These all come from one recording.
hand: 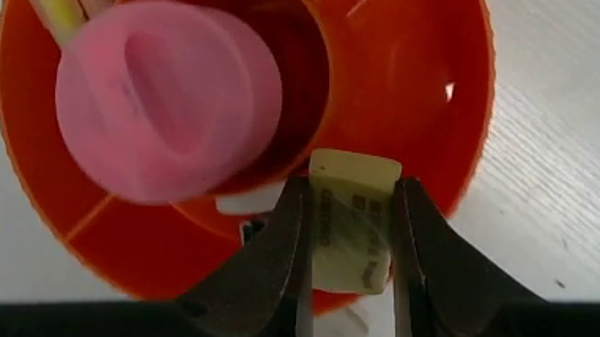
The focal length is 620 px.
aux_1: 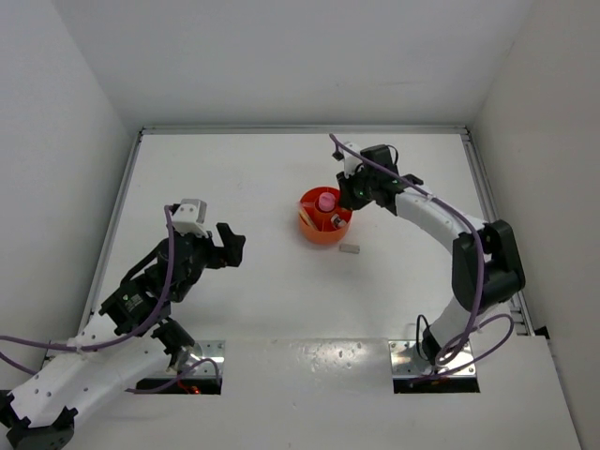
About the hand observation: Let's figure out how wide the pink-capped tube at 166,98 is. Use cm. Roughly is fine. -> 5 cm
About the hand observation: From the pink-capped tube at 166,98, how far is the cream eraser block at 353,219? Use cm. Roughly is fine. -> 5 cm
